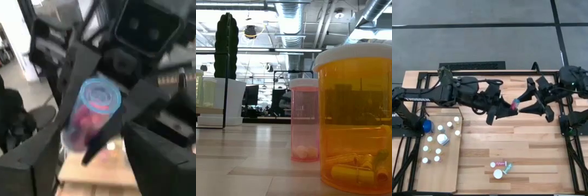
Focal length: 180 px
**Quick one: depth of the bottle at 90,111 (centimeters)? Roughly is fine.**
Roughly 9 centimetres.

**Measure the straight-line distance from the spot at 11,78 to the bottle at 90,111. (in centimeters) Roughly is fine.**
Around 536 centimetres, point to point.

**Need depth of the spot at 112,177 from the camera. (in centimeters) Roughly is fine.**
The spot at 112,177 sits about 56 centimetres away.

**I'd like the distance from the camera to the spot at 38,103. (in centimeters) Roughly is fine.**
314 centimetres from the camera.

